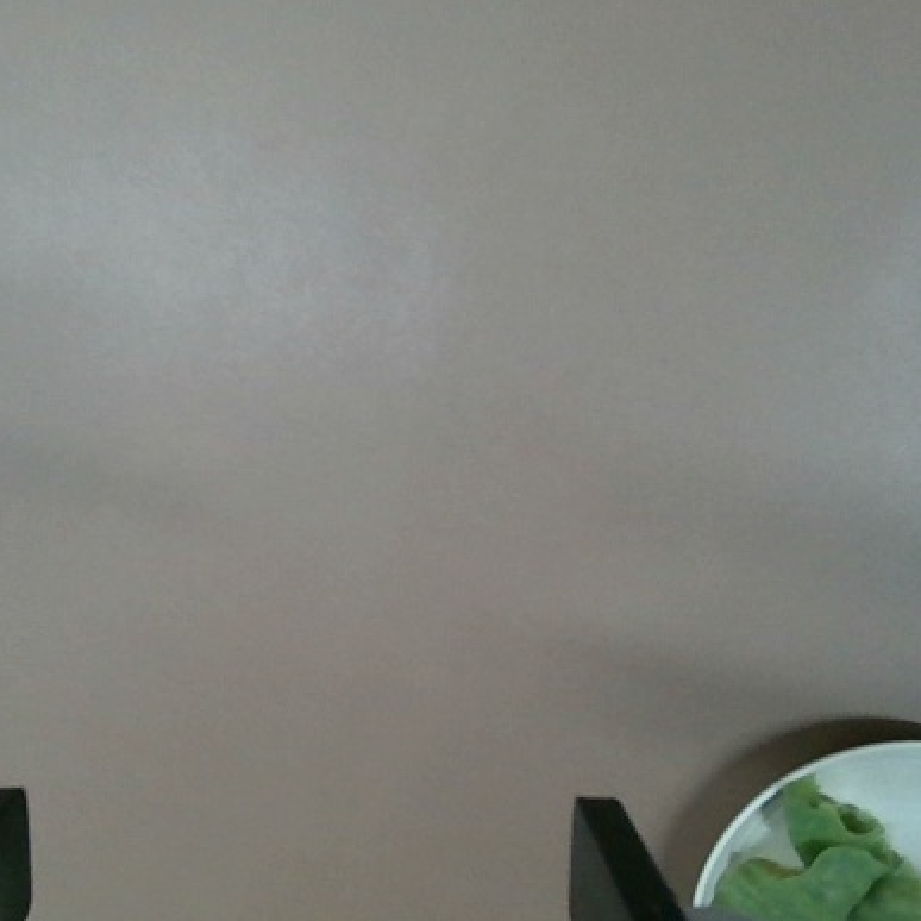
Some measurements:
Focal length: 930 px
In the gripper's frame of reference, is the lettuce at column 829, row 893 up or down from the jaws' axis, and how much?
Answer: Down 14.4 centimeters
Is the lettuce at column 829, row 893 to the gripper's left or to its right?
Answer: Right
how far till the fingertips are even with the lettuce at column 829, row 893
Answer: 24.5 centimeters
